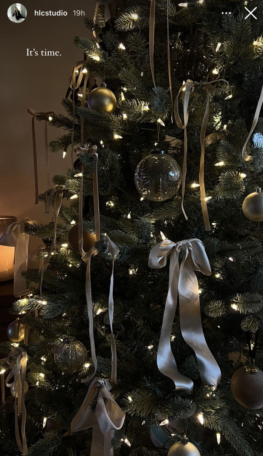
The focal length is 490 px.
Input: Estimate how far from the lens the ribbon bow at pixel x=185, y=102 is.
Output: 81.4 centimeters
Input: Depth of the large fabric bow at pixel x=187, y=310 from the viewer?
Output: 81.3 centimeters
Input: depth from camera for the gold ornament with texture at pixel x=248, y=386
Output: 80.4 centimeters
